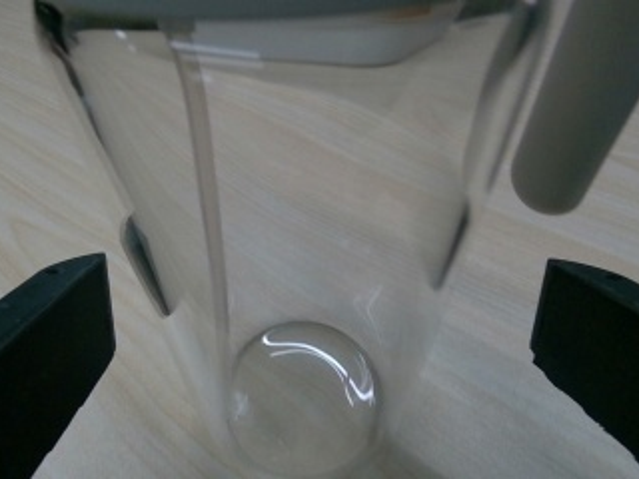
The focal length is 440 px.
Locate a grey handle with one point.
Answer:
(592, 94)

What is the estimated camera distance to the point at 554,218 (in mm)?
186

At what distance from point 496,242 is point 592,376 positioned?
0.101 metres

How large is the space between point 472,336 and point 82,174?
187 millimetres

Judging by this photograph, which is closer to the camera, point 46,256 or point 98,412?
point 98,412

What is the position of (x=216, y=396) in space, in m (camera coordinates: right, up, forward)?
(-0.031, -0.048, 0.129)

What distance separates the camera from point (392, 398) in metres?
0.130

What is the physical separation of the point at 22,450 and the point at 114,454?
67 mm

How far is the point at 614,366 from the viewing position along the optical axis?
0.250ft

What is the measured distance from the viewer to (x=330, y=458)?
0.117 metres

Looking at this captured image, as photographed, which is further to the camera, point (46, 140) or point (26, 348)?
point (46, 140)

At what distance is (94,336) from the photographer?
0.254 feet

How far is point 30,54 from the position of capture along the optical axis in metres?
0.310

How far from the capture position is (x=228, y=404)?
0.128 m

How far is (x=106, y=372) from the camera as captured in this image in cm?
13.2

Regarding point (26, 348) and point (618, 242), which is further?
point (618, 242)

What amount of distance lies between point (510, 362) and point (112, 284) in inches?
5.49

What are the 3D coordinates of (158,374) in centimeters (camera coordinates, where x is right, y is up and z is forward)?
(-5.1, -4.2, 13.2)
